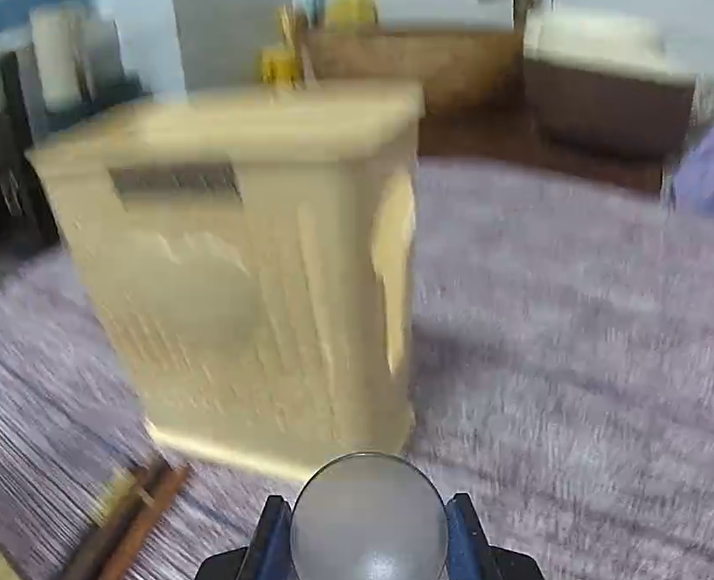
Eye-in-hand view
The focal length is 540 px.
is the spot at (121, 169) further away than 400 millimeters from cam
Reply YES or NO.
NO

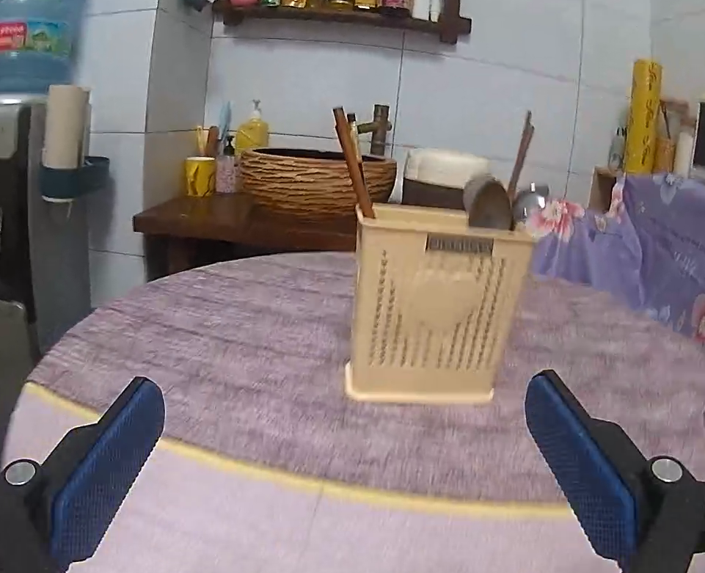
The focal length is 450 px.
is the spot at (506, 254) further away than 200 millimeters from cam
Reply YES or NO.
YES

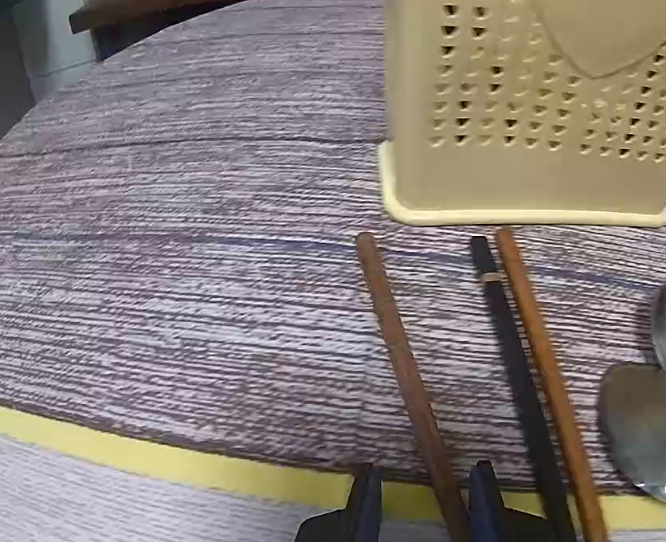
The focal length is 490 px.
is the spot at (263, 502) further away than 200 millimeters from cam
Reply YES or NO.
NO

